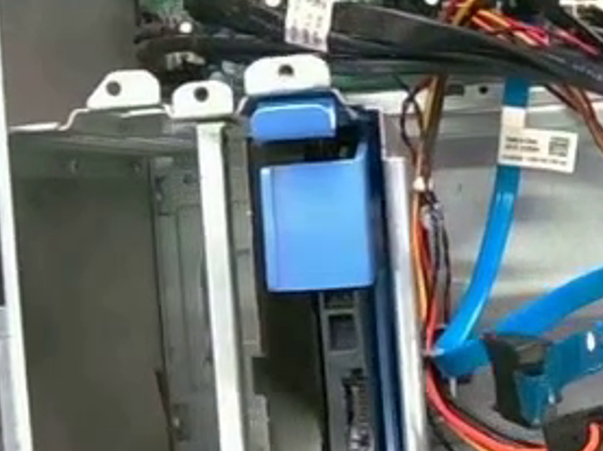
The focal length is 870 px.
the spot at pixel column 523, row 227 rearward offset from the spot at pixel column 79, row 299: 6.2 centimeters.
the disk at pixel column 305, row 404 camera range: 18.6 centimeters.
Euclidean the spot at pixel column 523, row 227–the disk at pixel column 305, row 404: 16.6 centimeters.
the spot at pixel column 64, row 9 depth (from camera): 25.4 centimeters.
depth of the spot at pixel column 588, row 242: 32.0 centimeters.
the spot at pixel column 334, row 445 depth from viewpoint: 18.5 centimeters.
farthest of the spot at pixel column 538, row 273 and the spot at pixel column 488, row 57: The spot at pixel column 538, row 273.
